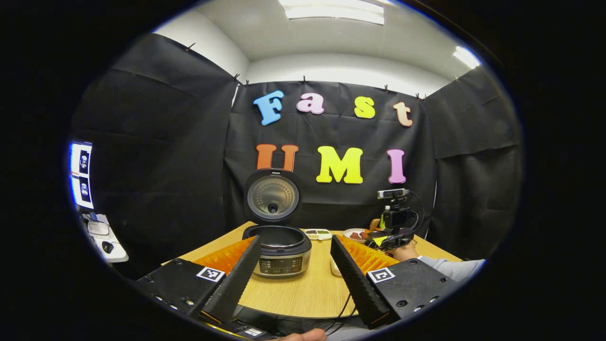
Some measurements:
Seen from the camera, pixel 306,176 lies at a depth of one hundred ten centimetres.
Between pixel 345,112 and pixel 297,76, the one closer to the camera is pixel 345,112.
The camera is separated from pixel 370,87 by one hundred fifteen centimetres.
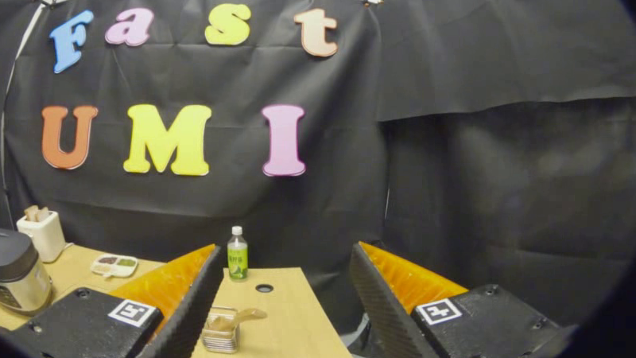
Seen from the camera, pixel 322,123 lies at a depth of one hundred five centimetres.
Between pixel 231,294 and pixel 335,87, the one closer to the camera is pixel 231,294.
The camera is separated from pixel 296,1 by ninety-eight centimetres.
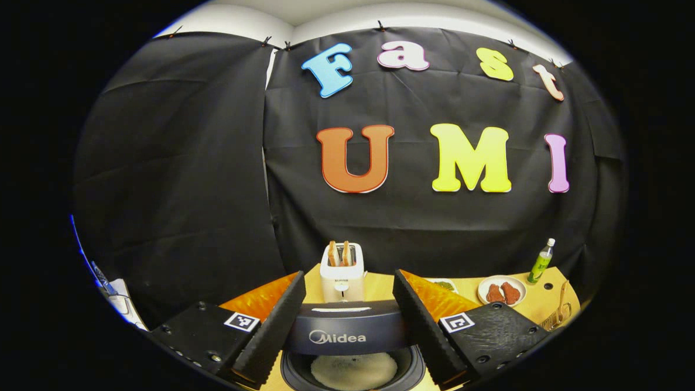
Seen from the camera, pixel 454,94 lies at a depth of fifty-eight centimetres.
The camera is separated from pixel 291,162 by eighty-one centimetres.
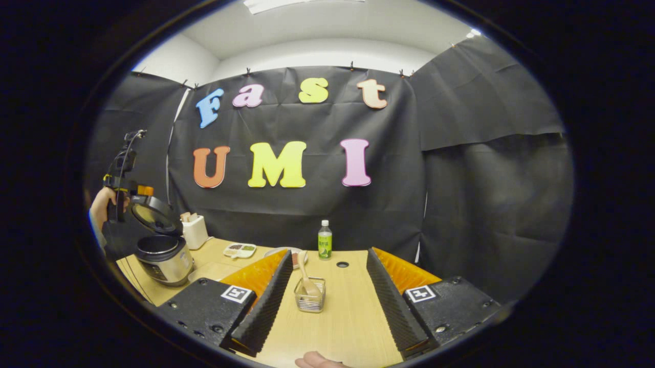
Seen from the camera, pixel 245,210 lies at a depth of ninety-two centimetres.
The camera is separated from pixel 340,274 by fifty-seven centimetres.
